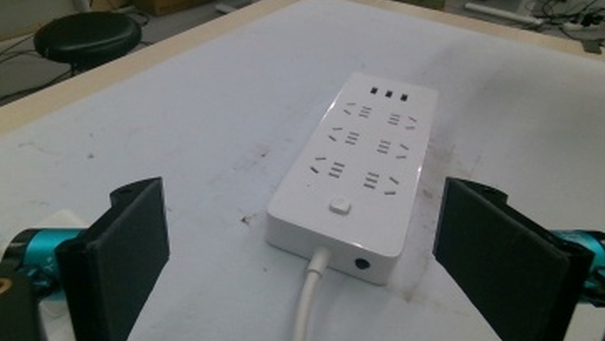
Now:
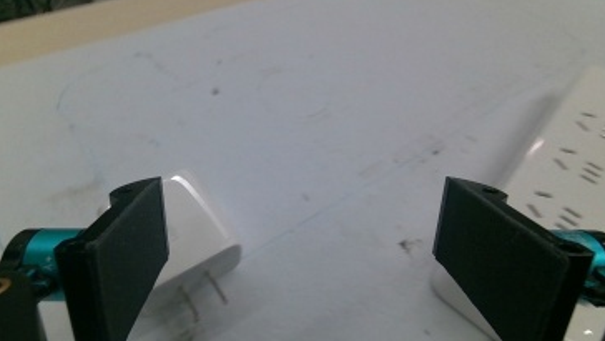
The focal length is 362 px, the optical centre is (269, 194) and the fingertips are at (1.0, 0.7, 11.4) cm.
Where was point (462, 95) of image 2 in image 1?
[280, 113]
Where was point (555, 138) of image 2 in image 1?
[329, 123]
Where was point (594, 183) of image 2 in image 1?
[353, 144]
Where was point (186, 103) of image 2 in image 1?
[68, 170]
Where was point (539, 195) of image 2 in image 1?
[318, 159]
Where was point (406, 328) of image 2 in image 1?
[251, 271]
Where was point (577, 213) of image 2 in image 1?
[342, 164]
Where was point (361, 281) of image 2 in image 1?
[216, 252]
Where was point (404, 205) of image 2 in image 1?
[243, 195]
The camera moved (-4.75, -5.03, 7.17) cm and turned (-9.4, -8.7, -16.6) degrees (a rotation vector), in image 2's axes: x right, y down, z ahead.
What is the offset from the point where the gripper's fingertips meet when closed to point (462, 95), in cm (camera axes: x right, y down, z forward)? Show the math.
Same point in image 1: (280, 113)
Lens distortion: small
With the camera's turn undone = (280, 113) rotated by (9.4, 8.7, 16.6) degrees = (371, 61)
Disparity in x = 371 - 462 = -91 px
Pixels from centre = 371 - 269 = 102 px
Depth = (focal length * move right - pixels from centre * move ahead) / disparity = (362 * (-4.75) - 102 * 7.17) / (-91) = (-1719.5 - 731.34) / (-91) = -2450.84 / (-91) = 26.9 cm
Right of the camera: about 14.5 cm
Down from the camera: about -7.4 cm
From the fingertips = (right, down, depth) - fingertips = (14.5, -7.4, 26.9) - (1.0, 0.7, 11.4) = (13.5, -8.1, 15.5) cm
Is that point where the fingertips would close? no
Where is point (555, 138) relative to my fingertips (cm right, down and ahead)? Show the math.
Same point in image 1: (329, 123)
Lens distortion: small
With the camera's turn undone = (329, 123) rotated by (9.4, 8.7, 16.6) degrees = (420, 86)
Disparity in x = 420 - 555 = -135 px
Pixels from centre = 420 - 269 = 151 px
Depth = (focal length * move right - pixels from centre * move ahead) / disparity = (362 * (-4.75) - 151 * 7.17) / (-135) = (-1719.5 - 1082.67) / (-135) = -2802.17 / (-135) = 20.8 cm
Right of the camera: about 16.7 cm
Down from the camera: about -3.2 cm
From the fingertips = (right, down, depth) - fingertips = (16.7, -3.2, 20.8) - (1.0, 0.7, 11.4) = (15.7, -3.9, 9.4) cm
Is that point where the fingertips would close? no
